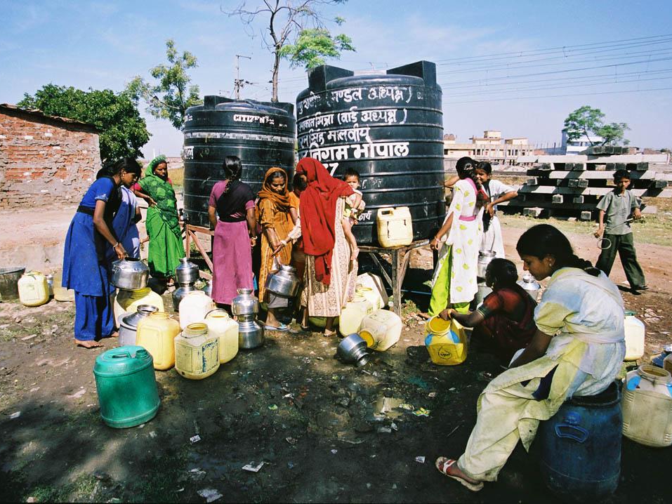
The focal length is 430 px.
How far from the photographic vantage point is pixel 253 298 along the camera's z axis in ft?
14.0

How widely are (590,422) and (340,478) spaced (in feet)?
4.53

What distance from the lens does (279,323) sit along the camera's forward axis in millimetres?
4859

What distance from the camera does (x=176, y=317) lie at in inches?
206

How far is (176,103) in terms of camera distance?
26358 millimetres

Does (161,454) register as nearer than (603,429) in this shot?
No

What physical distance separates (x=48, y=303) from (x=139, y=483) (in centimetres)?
431

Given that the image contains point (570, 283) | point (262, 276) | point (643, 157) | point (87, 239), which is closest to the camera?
point (570, 283)

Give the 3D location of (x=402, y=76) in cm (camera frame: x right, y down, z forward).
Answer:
(74, -195, 473)

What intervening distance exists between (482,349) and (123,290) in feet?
12.3

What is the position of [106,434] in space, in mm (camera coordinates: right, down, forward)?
(-1529, 1218, 2857)

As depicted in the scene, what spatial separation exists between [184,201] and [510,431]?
5468 mm

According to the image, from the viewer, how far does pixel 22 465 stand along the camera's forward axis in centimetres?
260

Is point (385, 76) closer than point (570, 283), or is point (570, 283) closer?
point (570, 283)

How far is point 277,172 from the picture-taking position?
4.64 metres

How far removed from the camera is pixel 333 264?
432 cm

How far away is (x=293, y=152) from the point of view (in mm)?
6441

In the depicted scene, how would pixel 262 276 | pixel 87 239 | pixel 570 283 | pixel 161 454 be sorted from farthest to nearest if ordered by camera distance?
pixel 262 276 → pixel 87 239 → pixel 161 454 → pixel 570 283

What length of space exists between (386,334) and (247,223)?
6.61 feet

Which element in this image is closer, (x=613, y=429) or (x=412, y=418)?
(x=613, y=429)

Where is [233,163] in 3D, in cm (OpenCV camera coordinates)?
(-112, -97, 468)

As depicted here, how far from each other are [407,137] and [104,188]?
3.16m

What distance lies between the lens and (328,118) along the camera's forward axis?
4876 mm
